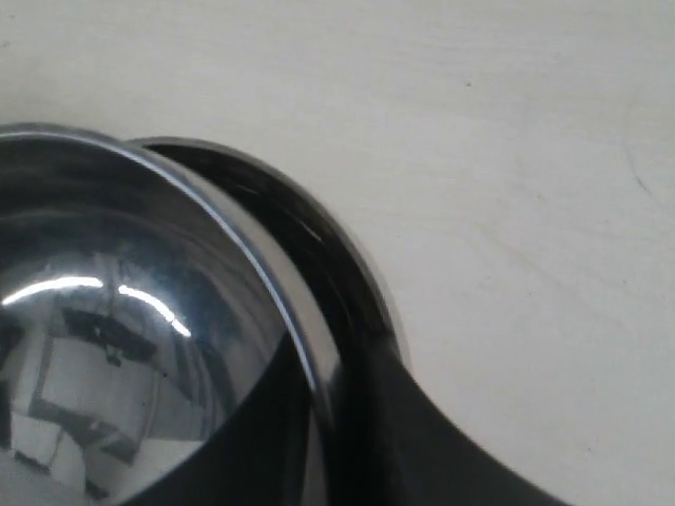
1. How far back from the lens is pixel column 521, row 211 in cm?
17.5 centimeters
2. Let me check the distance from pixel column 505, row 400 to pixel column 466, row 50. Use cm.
12.1 centimeters
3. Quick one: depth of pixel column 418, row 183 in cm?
18.6 centimeters
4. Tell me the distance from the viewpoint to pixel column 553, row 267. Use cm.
17.0 centimeters
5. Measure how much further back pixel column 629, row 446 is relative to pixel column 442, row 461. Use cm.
8.9 centimeters
